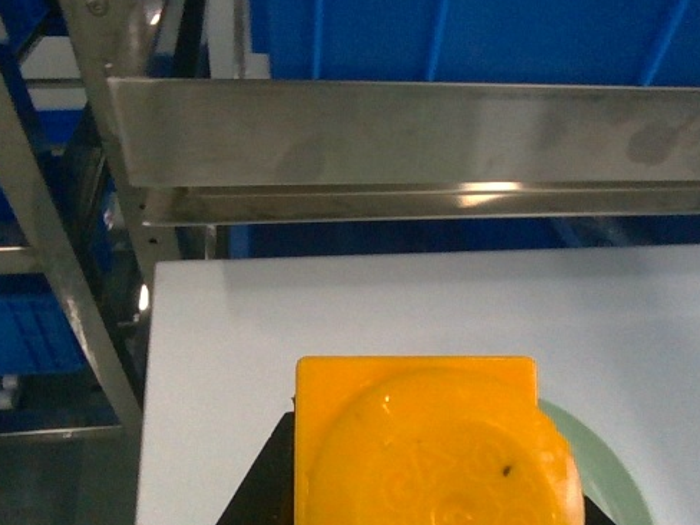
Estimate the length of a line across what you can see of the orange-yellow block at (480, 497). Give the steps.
Actual span: about 3.2 cm
Edge pixels: (296, 497), (581, 497)
Span in the image = 581 - 296 = 285 px
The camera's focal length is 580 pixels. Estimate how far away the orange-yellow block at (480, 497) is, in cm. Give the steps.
Depth = focal length * actual span / span in the image = 580 * 3.2 / 285 = 6.5 cm
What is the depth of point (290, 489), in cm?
7.1
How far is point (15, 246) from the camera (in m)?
0.569
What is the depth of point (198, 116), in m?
0.321
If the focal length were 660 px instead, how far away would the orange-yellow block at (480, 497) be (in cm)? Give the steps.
Depth = focal length * actual span / span in the image = 660 * 3.2 / 285 = 7.4 cm
